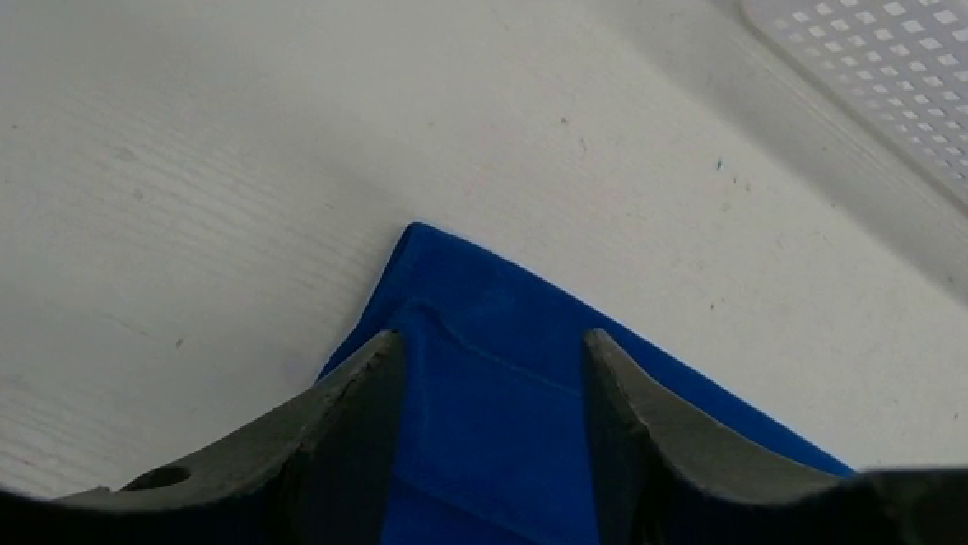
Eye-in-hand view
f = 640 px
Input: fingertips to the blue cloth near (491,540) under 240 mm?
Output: yes
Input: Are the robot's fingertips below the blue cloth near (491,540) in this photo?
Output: no
